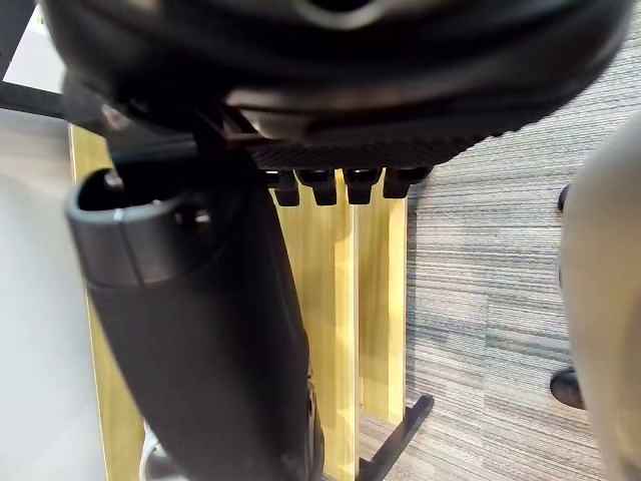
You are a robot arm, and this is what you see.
Say which is nearer to the lens: pixel (x=348, y=114) or pixel (x=50, y=427). Answer: Pixel (x=348, y=114) is closest.
Could you check if pixel (x=598, y=94) is closer to the camera than 300 millimetres? Answer: no
Say which is more distant from the camera: pixel (x=416, y=316) or pixel (x=39, y=458). Answer: The more distant is pixel (x=416, y=316).
Looking at this photo, what's the depth of pixel (x=486, y=425)? Answer: Maybe 566 millimetres.
Range to pixel (x=598, y=226)? Answer: 172 millimetres from the camera.
